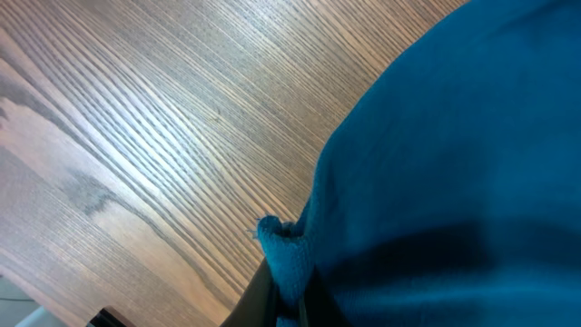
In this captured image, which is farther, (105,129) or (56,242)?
(56,242)

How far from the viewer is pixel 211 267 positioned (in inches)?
11.01

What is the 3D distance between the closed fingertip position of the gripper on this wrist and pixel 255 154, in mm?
155

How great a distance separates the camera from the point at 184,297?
295 mm

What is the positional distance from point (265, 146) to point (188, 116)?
2.69 inches

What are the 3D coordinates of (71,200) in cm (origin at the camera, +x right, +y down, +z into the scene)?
(-21.3, 3.5, 28.3)

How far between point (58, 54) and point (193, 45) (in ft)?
0.40

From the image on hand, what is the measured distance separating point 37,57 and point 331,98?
0.25m

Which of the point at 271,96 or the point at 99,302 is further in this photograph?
the point at 99,302

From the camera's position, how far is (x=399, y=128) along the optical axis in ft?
0.73

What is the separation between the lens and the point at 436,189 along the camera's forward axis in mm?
232

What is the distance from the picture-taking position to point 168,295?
0.30 metres

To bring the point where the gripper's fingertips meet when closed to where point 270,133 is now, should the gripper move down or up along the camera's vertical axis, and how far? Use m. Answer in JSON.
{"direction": "up", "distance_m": 0.058}

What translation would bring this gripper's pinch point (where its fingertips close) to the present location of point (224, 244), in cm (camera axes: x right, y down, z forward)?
(-6.0, 4.0, 17.5)

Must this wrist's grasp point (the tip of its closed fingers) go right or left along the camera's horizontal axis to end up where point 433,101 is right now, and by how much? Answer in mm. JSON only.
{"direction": "right", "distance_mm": 106}

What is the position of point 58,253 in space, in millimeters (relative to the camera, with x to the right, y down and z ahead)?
(-242, 93, 304)

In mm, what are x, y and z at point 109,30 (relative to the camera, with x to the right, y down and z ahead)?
(-144, -107, 232)

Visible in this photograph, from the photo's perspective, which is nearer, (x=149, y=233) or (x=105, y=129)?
(x=105, y=129)

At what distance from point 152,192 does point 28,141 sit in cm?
12.7

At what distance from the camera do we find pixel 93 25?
0.23 m

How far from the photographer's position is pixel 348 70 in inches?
8.45

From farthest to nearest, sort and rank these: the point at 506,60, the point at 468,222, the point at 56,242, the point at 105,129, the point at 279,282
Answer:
the point at 56,242 → the point at 105,129 → the point at 468,222 → the point at 506,60 → the point at 279,282

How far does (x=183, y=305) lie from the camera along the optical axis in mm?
298

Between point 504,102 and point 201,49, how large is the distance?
22.6 cm

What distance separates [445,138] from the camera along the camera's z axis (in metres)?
0.22

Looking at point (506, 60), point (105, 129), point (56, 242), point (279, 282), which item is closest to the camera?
point (279, 282)

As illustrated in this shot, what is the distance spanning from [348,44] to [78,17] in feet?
0.70
